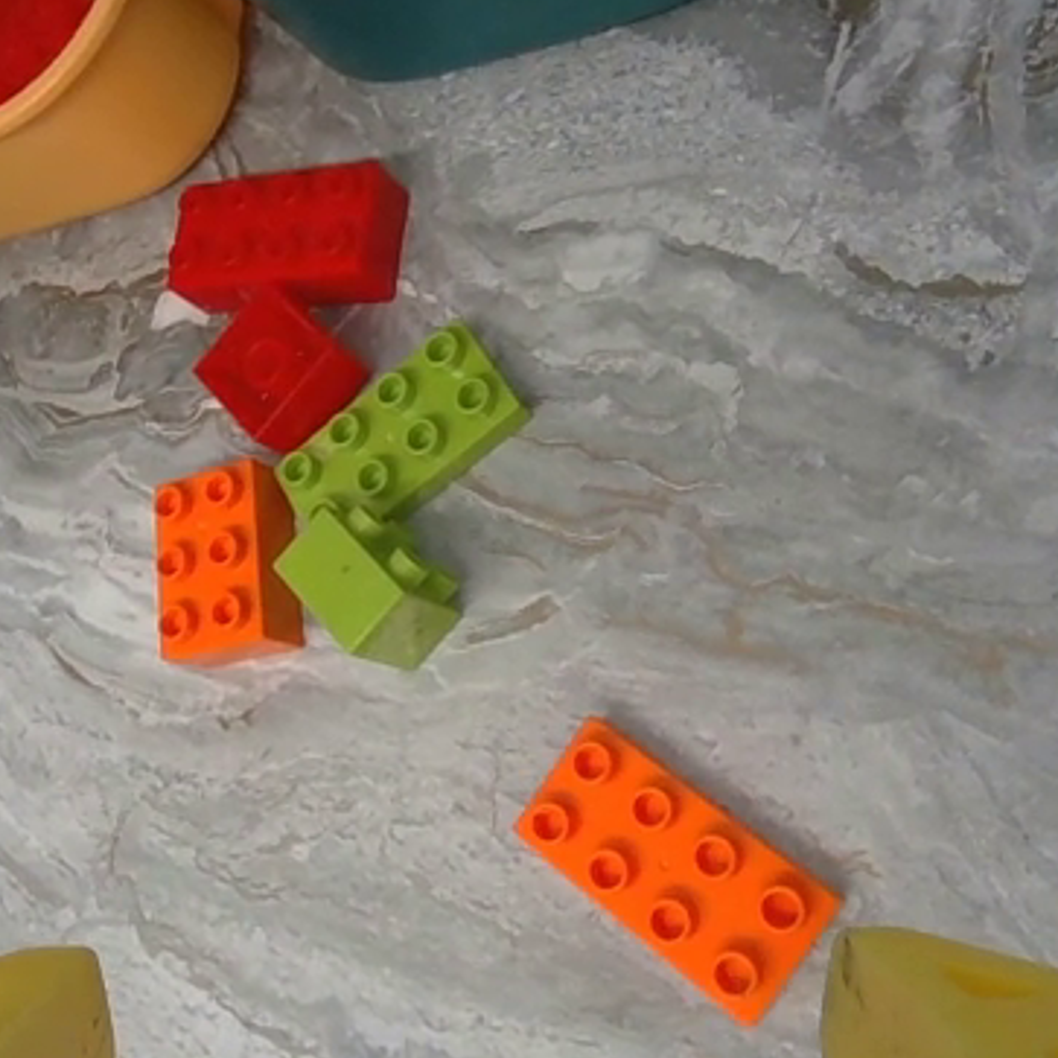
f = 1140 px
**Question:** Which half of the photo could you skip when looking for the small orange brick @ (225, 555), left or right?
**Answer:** right

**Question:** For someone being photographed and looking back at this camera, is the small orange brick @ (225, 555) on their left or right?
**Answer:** right

